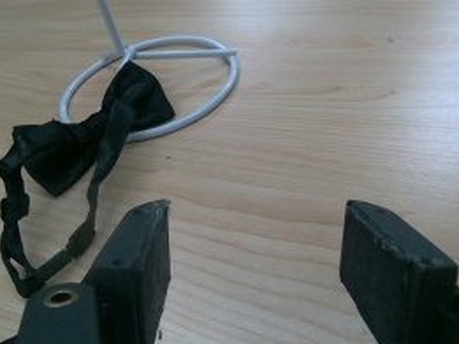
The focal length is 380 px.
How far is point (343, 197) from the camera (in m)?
0.185
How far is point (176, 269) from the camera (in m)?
0.175
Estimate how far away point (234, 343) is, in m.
0.148
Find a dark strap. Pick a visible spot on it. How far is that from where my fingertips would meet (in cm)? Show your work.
Where the fingertips would meet: pixel (256, 232), depth: about 11.2 cm
Dark strap: pixel (57, 148), depth: about 21.1 cm
Forward = object depth - fingertip depth = 21.1 - 11.2 = 9.9 cm
Right of the fingertips: about -10.2 cm
Down from the fingertips: about -4.1 cm
Straight-line distance = sqrt(forward^2 + right^2 + down^2) = sqrt(9.9^2 + (-10.2)^2 + (-4.1)^2) = 14.8 cm
